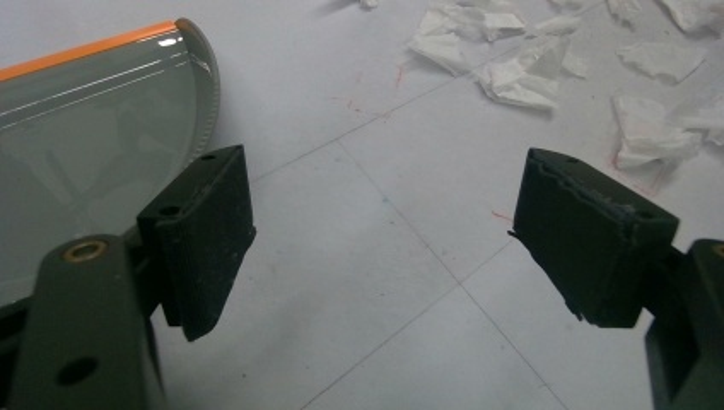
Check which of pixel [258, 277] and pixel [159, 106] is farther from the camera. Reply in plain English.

Pixel [159, 106] is further.

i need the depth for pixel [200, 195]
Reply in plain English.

Looks like 3.1 inches.

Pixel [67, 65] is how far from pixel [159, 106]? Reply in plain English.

It comes to 2.3 inches.

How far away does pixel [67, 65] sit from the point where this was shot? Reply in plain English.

I'd say 7.8 inches.

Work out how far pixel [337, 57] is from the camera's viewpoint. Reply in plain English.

I'd estimate 8.8 inches.

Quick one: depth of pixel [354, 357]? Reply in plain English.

Looks like 5.6 inches.

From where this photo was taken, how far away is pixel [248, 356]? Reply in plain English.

Roughly 5.5 inches.

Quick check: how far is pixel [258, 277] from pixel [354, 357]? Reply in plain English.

Roughly 2.0 inches in a straight line.

